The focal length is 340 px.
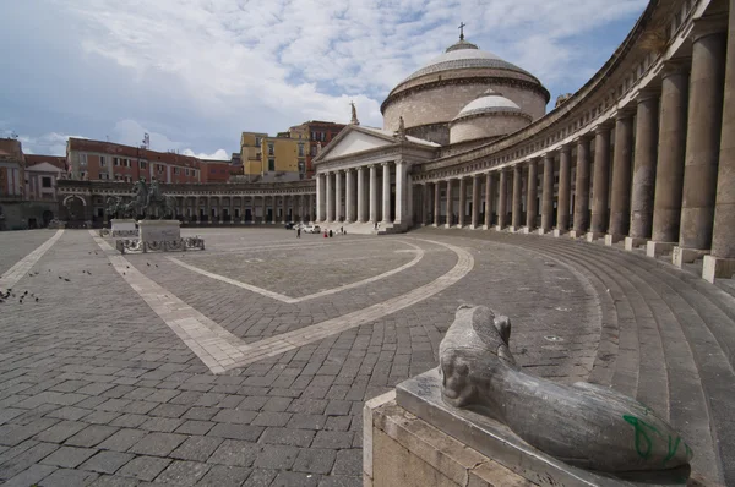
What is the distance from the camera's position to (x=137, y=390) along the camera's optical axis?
4.18 metres

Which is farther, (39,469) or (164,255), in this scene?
(164,255)

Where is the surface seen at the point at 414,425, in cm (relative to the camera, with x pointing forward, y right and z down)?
(220, 30, 116)

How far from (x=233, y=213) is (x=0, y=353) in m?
60.8

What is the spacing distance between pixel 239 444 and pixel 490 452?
8.01 feet

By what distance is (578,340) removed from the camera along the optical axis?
207 inches

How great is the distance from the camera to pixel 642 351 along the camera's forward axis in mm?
4234

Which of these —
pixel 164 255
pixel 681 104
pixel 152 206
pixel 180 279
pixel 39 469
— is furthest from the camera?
pixel 152 206

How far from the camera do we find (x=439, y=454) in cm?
196

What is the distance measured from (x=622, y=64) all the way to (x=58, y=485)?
16593 mm

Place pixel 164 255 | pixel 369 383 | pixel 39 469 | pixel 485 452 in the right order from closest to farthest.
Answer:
pixel 485 452, pixel 39 469, pixel 369 383, pixel 164 255

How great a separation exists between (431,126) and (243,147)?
46.4 m

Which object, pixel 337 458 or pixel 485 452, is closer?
pixel 485 452

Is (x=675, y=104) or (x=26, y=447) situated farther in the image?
(x=675, y=104)

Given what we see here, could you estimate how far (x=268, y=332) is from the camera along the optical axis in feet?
20.0

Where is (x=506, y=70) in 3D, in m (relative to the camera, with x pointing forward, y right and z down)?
(46.00, 18.57, -23.15)

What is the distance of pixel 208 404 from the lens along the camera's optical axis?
389cm

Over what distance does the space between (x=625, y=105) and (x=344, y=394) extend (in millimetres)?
14201

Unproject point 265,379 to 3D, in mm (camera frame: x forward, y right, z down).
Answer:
(4438, -1318, 1760)

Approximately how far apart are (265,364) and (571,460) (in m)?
4.09

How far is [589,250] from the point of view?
13.3 m

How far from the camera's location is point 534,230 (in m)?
21.7

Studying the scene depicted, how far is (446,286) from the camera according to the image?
31.1 feet
